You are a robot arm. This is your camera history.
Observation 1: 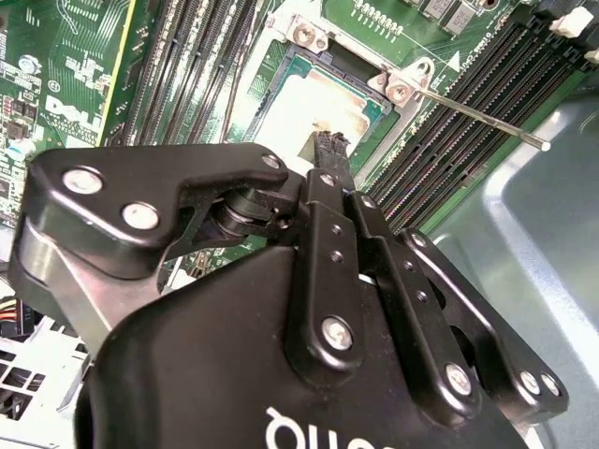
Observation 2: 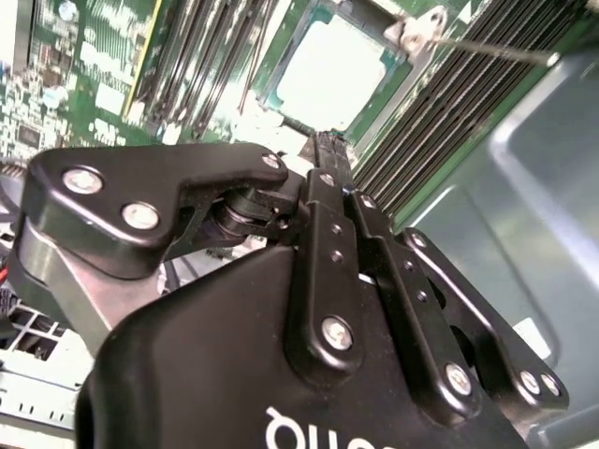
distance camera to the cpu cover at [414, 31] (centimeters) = 17
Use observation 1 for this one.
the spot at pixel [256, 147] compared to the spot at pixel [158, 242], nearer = spot at pixel [158, 242]
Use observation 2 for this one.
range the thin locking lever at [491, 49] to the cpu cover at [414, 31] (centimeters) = 4
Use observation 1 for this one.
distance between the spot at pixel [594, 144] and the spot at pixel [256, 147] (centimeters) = 14
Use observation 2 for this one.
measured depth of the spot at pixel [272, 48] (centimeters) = 18
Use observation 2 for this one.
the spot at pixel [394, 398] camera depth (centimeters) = 7
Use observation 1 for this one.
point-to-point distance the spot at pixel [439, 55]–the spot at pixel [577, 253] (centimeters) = 9
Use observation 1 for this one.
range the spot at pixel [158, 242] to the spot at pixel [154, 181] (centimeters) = 2
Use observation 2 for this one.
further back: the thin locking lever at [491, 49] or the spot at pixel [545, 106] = spot at pixel [545, 106]
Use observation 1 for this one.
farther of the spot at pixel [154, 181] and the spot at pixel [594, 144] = spot at pixel [594, 144]
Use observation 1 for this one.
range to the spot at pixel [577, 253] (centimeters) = 14
